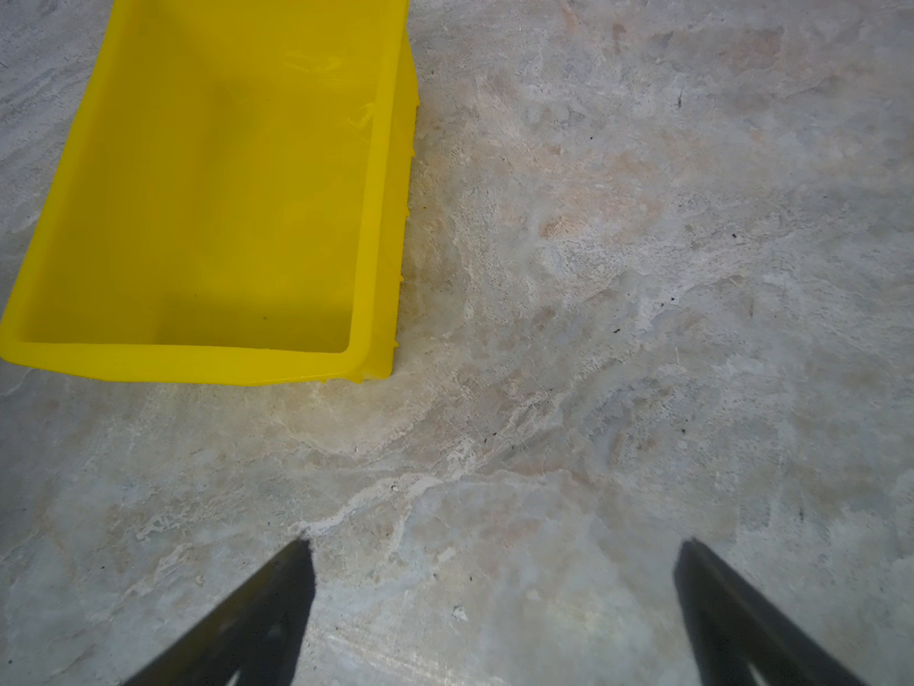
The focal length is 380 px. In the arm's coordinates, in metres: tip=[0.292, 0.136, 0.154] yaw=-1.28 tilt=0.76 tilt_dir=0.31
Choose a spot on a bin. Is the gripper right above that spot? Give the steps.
Bin: at (184, 359)
Where the gripper would land: (500, 502)
Gap right in the picture: about -0.147 m
Gap up in the picture: about 0.066 m
Picture right, in the arm's axes = (cos(yaw), sin(yaw)) = (cos(-1.28), sin(-1.28)) = (0.287, -0.958)
Picture up, in the arm's axes = (-sin(yaw), cos(yaw)) = (0.958, 0.287)
Move = gap right * picture right + gap up * picture up = -0.147 * (0.287, -0.958) + 0.066 * (0.958, 0.287) = (0.021, 0.160) m
Goal = tip + move = (0.292, 0.136) + (0.021, 0.160) = (0.313, 0.296) m
Length of the move = sqrt(0.021^2 + 0.160^2) = 0.161 m
Lined up (within 0.02 m)? 0.161 >= 0.02, so no
